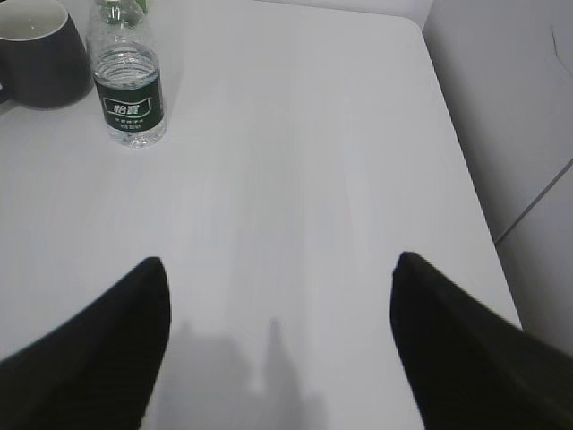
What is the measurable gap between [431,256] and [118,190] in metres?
0.30

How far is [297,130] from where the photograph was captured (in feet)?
1.61

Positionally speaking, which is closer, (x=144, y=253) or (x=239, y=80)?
(x=144, y=253)

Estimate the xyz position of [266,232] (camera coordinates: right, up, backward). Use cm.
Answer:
(-2.0, -3.1, -40.1)

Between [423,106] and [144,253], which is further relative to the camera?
[423,106]

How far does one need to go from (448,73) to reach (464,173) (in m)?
0.19

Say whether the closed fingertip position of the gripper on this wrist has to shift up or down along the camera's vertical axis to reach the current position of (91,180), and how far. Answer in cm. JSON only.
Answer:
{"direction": "up", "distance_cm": 4.2}

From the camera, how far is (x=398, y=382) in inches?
13.14

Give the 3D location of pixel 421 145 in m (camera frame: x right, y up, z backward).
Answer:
(0.151, 0.060, -0.500)

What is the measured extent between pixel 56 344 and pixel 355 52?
58.4 cm

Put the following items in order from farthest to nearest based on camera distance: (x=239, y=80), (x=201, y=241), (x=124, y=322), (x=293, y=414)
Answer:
(x=239, y=80), (x=201, y=241), (x=293, y=414), (x=124, y=322)

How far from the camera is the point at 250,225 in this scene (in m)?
0.40

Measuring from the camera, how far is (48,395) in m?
0.06

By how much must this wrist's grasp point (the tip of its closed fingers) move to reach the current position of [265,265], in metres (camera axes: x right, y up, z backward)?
(-0.019, -0.032, -0.259)

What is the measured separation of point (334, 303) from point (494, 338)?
0.964ft

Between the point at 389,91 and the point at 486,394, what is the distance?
52.0 centimetres

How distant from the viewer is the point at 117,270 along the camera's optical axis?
359 mm

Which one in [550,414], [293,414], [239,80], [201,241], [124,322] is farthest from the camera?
[239,80]

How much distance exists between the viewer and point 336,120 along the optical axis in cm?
50.9

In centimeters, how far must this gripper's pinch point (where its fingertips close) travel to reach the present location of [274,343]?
23.5

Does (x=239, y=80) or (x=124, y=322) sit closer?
(x=124, y=322)

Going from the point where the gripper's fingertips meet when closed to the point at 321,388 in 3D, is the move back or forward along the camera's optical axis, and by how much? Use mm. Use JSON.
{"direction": "forward", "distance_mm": 203}

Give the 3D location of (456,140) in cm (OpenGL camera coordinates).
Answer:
(19.6, 6.8, -51.5)

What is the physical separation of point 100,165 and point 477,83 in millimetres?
431

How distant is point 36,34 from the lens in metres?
0.45

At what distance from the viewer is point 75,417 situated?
6.8 cm

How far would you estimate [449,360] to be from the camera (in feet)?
0.29
